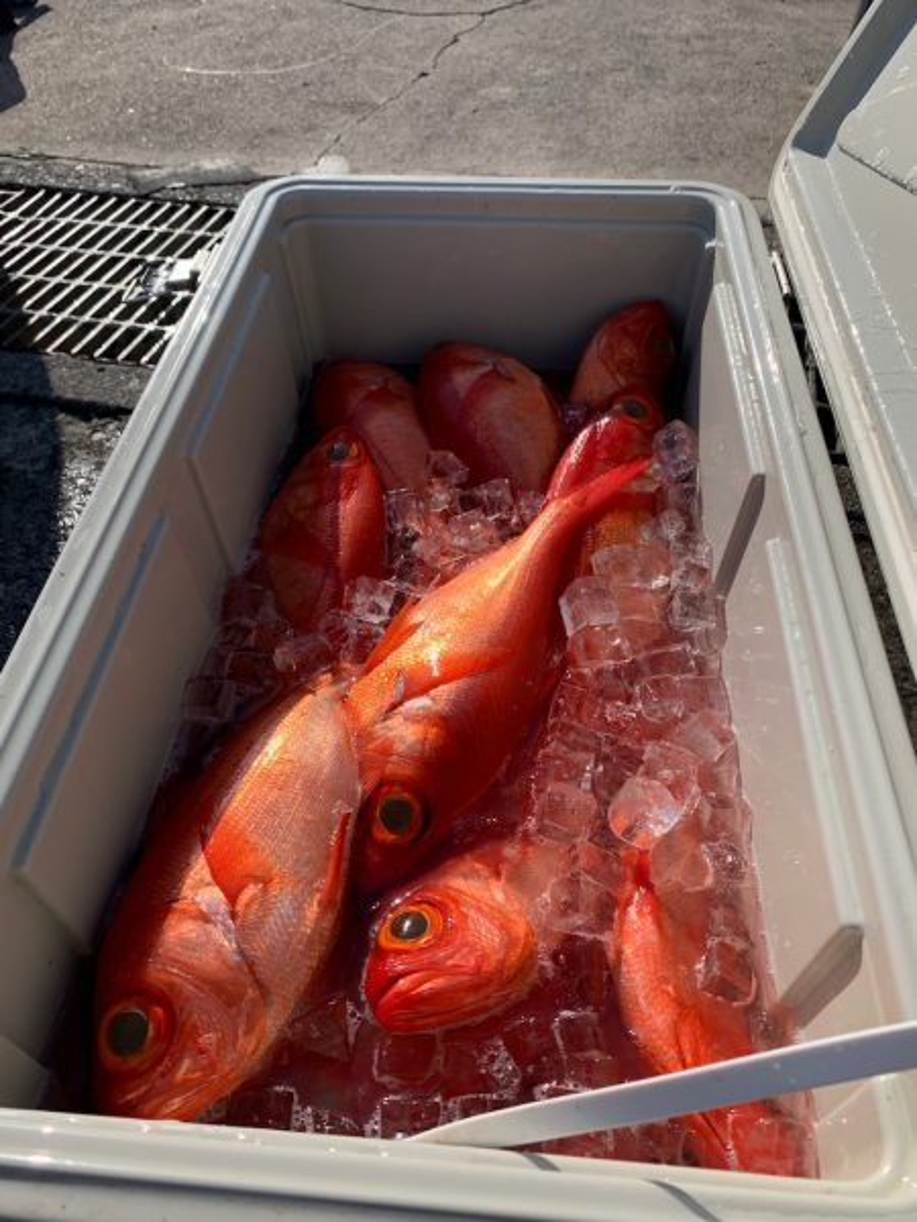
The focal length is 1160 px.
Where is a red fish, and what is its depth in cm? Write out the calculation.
Pixel: (229, 913)
Edge pixels: (135, 1113), (335, 685)
Apparent size = √((335 − 135)² + (1113 − 685)²) = 472 px
True size ≈ 25.0 cm
Depth = focal length × true size / apparent size = 1160 × 25.0 / 472 = 61.4 cm
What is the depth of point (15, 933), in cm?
57.7
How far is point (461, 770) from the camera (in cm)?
68.8
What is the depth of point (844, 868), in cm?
56.4
